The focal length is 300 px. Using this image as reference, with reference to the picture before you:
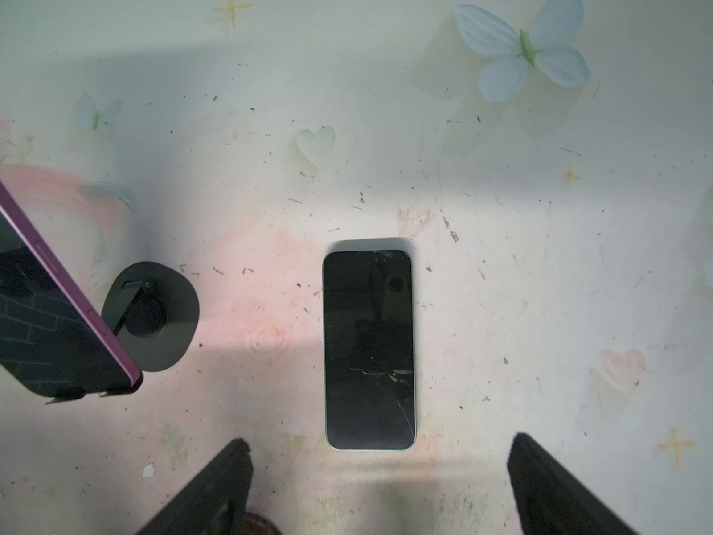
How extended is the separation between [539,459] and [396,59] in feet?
0.92

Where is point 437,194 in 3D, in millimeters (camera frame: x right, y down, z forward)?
(67, -55, 246)

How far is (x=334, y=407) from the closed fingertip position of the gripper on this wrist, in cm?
15.2

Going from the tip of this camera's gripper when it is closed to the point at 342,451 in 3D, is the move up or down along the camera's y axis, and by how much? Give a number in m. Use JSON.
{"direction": "down", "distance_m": 0.085}

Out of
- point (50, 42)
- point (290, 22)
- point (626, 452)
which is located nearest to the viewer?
point (626, 452)

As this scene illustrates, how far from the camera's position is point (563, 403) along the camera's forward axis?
0.22 metres

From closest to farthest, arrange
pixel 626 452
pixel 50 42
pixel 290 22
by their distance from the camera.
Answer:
pixel 626 452, pixel 290 22, pixel 50 42

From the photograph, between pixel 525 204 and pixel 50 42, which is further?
pixel 50 42

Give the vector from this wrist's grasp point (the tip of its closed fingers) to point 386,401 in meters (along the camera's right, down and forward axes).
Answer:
(0.019, 0.044, 0.138)

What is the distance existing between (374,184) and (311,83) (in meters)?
0.10

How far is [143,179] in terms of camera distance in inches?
10.83

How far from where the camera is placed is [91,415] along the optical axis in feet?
0.87

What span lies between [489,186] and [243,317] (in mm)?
226

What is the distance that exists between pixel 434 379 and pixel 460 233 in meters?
0.11

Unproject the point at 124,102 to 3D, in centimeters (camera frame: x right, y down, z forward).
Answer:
(-20.1, -13.4, 28.2)

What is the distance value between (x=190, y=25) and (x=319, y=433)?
13.52 inches

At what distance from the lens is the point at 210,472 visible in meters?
0.08

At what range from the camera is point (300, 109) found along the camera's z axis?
26.4 centimetres

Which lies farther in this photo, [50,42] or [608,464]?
[50,42]

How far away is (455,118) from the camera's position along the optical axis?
0.816 feet

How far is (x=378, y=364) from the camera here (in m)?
0.23

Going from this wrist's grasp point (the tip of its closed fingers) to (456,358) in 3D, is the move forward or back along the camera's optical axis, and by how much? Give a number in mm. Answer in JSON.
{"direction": "forward", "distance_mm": 142}

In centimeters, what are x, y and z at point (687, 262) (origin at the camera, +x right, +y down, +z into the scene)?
(26.0, -0.4, 22.0)

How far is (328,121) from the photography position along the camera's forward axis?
260mm

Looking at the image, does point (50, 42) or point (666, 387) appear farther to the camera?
point (50, 42)

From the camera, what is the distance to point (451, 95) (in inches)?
9.86
